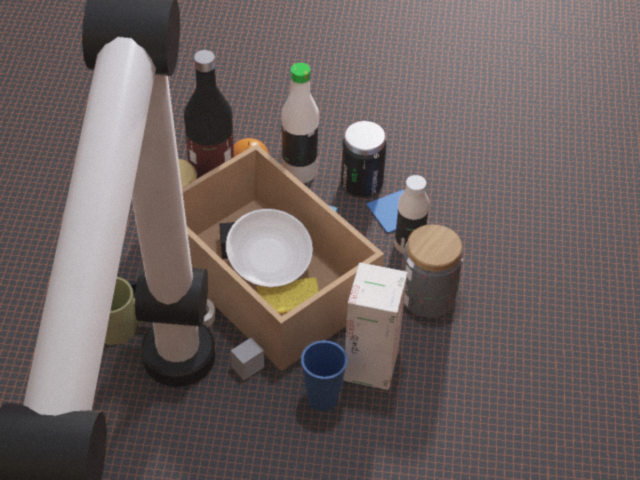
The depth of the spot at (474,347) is 1.94 m.
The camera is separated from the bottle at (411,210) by 1.98 m.
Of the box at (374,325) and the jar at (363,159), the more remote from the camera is the jar.
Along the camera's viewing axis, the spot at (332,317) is 1.91 m out.
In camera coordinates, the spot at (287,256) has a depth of 2.00 m.
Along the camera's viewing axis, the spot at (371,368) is 1.85 m out.
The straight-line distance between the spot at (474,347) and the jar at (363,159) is 0.36 m.
